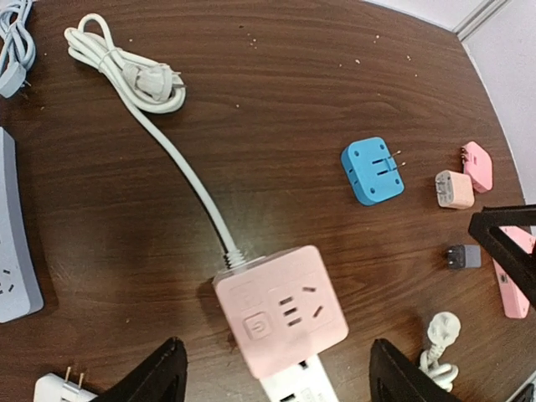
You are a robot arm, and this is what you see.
> which direction should the gripper slide sideways so it gets farther from the blue plug at (371, 169)?
left
> With the gripper not moving, is it right or left that the pink plug block at (475, 158) must go in the image to align with it?
left
